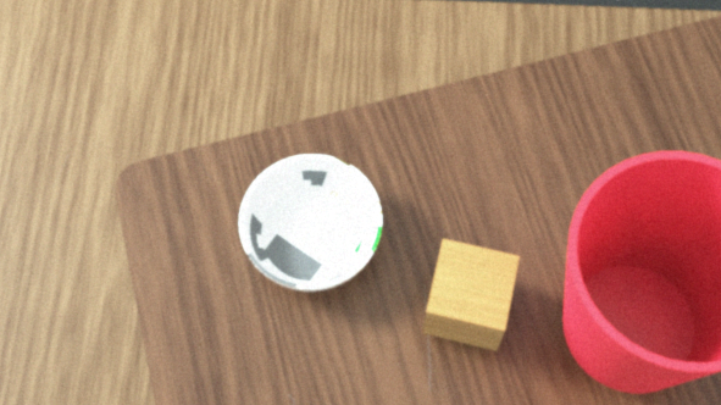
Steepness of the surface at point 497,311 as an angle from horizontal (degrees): 0°
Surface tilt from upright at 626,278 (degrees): 90°
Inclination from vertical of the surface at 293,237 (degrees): 90°
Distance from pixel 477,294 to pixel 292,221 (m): 0.09m
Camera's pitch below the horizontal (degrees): 68°
